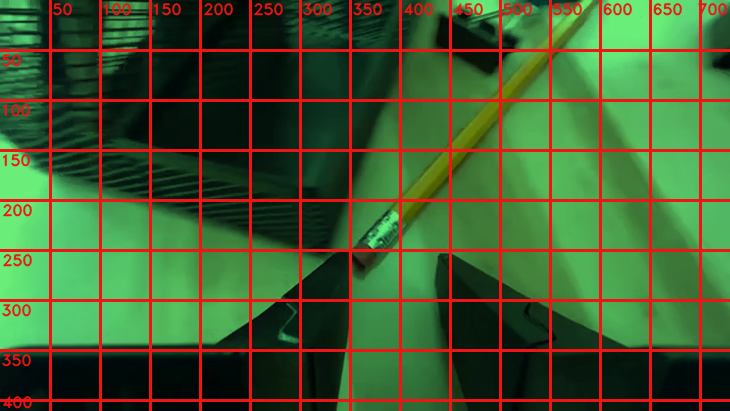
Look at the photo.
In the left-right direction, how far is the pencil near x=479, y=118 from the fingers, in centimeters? Right 3.0 centimeters.
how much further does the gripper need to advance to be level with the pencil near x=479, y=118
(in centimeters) About 3.8 centimeters.
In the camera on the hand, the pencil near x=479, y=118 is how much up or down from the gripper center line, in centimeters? Up 4.1 centimeters.
